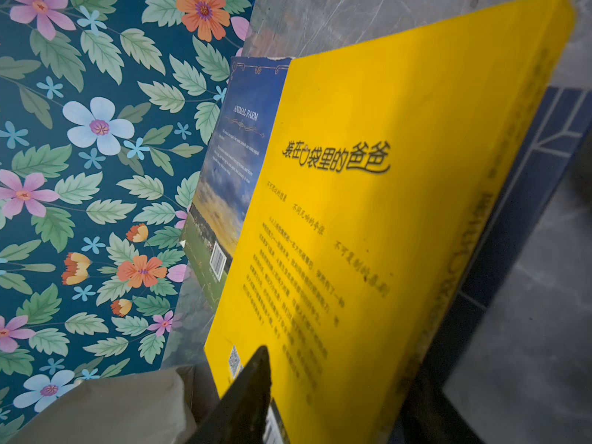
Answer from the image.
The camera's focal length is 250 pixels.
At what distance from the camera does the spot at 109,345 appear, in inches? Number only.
22.9
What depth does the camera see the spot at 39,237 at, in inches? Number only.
18.2
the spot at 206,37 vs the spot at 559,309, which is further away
spot at 206,37
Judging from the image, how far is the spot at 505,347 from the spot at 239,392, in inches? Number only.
4.4
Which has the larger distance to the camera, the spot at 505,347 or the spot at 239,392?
spot at 505,347
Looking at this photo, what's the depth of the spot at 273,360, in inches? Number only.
4.7
